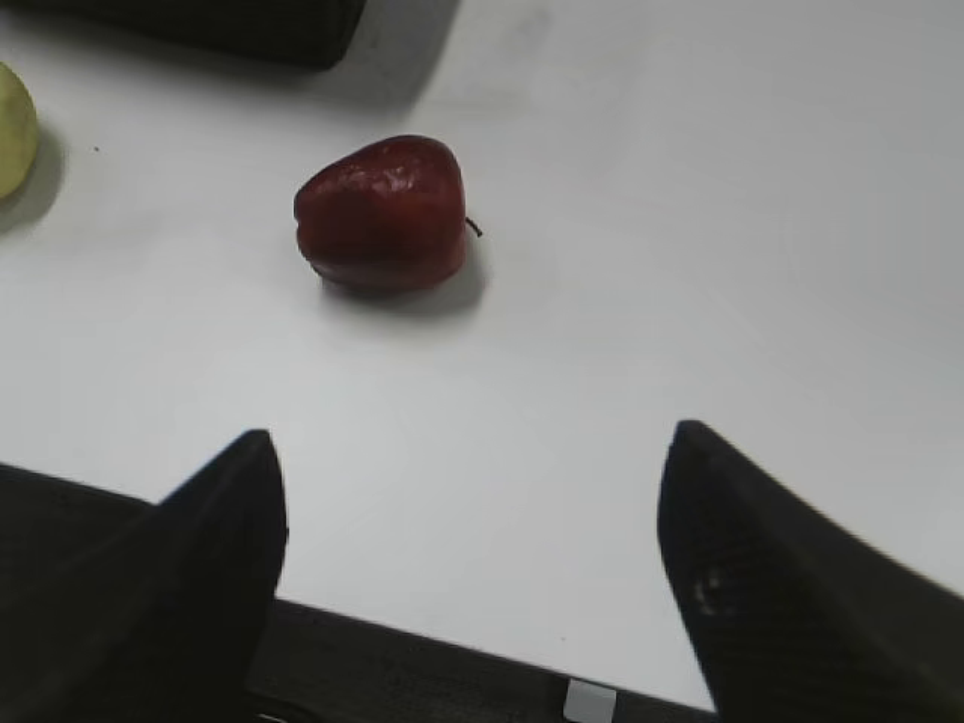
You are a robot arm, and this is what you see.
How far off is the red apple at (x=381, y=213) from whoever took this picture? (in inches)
12.6 in.

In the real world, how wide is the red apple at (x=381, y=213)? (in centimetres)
About 7.9 cm.

